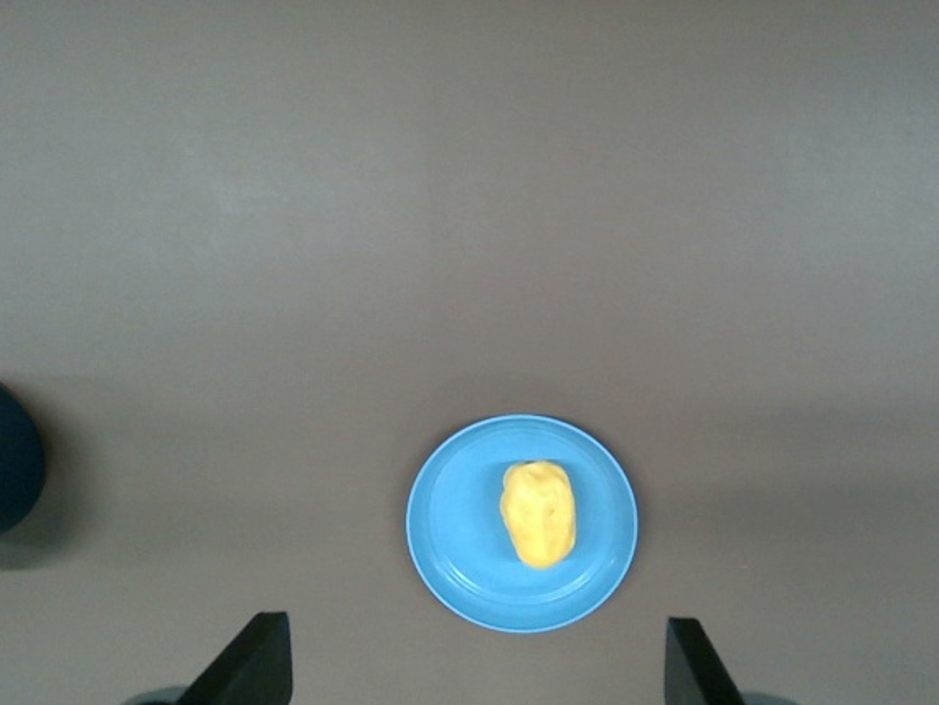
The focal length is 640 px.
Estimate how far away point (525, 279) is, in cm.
53.0
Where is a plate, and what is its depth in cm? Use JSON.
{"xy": [456, 553], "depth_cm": 56.8}
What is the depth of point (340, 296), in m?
0.536
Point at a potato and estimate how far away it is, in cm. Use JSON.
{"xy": [538, 512], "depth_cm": 50.8}
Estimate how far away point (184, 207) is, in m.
0.525
